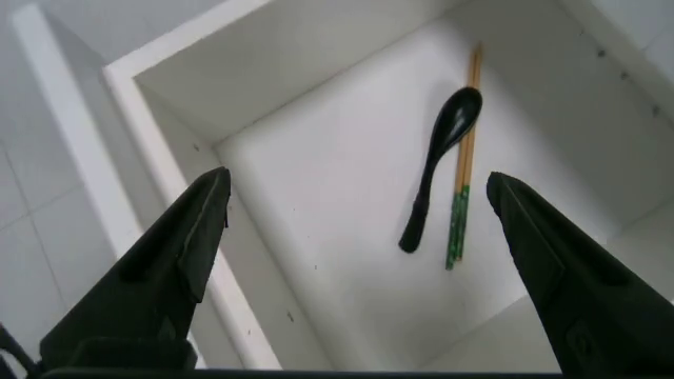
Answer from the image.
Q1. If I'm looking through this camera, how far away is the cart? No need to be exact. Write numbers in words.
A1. no cart in this image

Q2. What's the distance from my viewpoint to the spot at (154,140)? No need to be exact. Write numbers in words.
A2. twenty-three centimetres

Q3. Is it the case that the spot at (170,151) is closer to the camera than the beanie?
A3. not in frame

